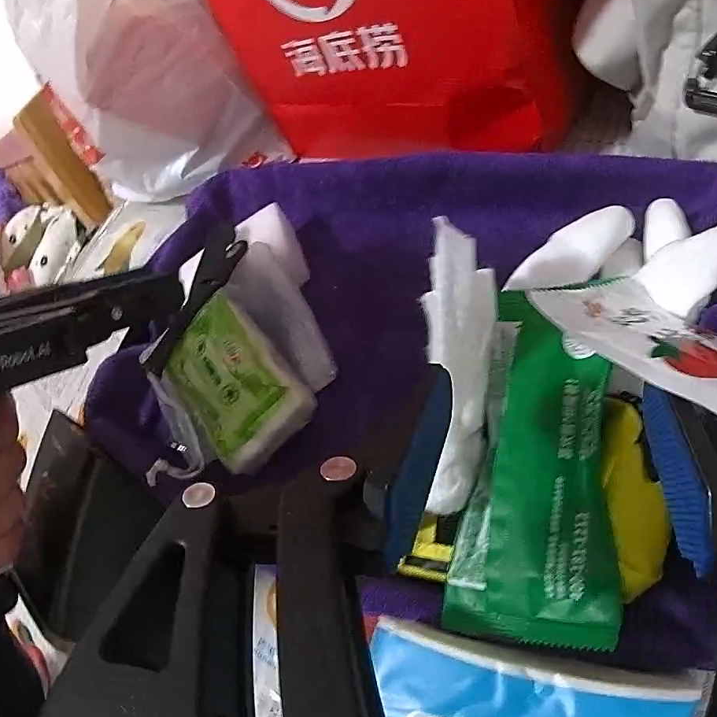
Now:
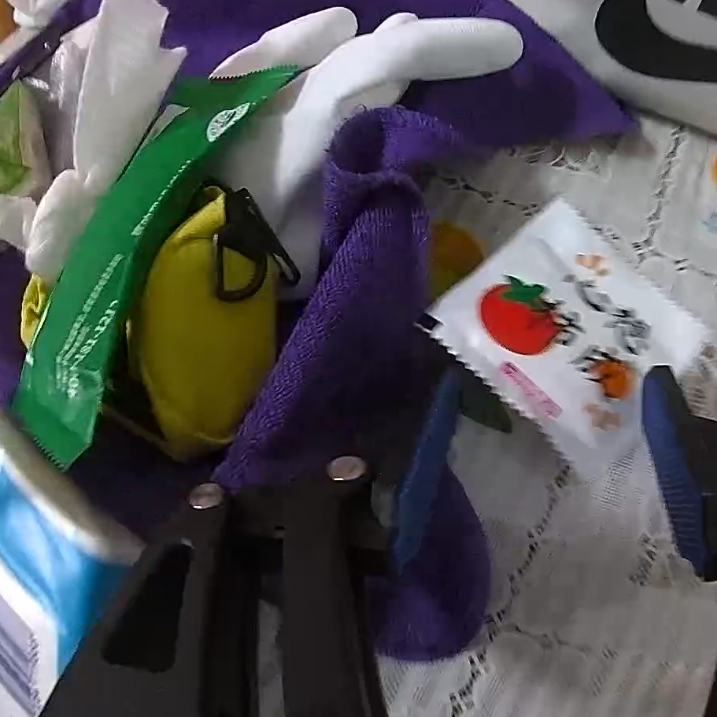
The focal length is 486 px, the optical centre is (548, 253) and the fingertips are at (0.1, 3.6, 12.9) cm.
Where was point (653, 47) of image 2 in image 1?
out of view
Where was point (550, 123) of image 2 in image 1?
out of view
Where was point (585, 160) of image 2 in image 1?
out of view
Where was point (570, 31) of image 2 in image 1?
out of view
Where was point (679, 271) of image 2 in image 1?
out of view
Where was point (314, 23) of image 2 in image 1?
[605, 227]
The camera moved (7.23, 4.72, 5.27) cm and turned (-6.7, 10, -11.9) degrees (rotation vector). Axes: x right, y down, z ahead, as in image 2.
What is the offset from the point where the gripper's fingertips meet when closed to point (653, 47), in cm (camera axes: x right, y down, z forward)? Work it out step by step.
Same point in image 1: out of view, so can't triangulate
Estimated depth ≈ 16.2 cm
Right of the camera ≈ 3.8 cm
Down from the camera ≈ -7.5 cm
Offset = (right, down, depth) - fingertips = (3.8, -7.5, 16.2) - (0.1, 3.6, 12.9) = (3.7, -11.1, 3.3) cm
If I closed now, would that point be between the fingertips? no
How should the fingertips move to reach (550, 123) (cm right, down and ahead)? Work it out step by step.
Same point in image 1: out of view, so can't triangulate
Estimated depth ≈ 17.1 cm
Right of the camera = (x - centre x) × depth / focal length = (550 - 548) × 17.1 / 486 = 0.1 cm
Down from the camera = (y - centre y) × depth / focal length = (123 - 253) × 17.1 / 486 = -4.6 cm
Offset = (right, down, depth) - fingertips = (0.1, -4.6, 17.1) - (0.1, 3.6, 12.9) = (0.0, -8.2, 4.2) cm
If I closed now, would that point be between the fingertips? no
